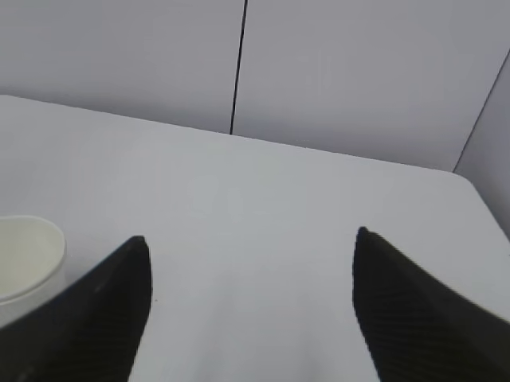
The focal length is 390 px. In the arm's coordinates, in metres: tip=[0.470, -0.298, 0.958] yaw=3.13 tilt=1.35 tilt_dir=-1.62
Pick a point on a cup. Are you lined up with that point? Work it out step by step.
Cup: at (33, 243)
Going straight down, the gripper lands: below the picture
Gap right in the picture ≈ -0.137 m
Gap up in the picture ≈ 0.124 m
Picture right, in the arm's axes = (cos(yaw), sin(yaw)) = (cos(3.13), sin(3.13)) = (-1.000, 0.012)
Picture up, in the arm's axes = (-sin(yaw), cos(yaw)) = (-0.012, -1.000)
Move = gap right * picture right + gap up * picture up = -0.137 * (-1.000, 0.012) + 0.124 * (-0.012, -1.000) = (0.136, -0.126) m
Goal = tip + move = (0.470, -0.298) + (0.136, -0.126) = (0.606, -0.424) m
Length of the move = sqrt(0.136^2 + (-0.126)^2) = 0.185 m
Lined up (within 0.02 m)? 0.185 >= 0.02, so no
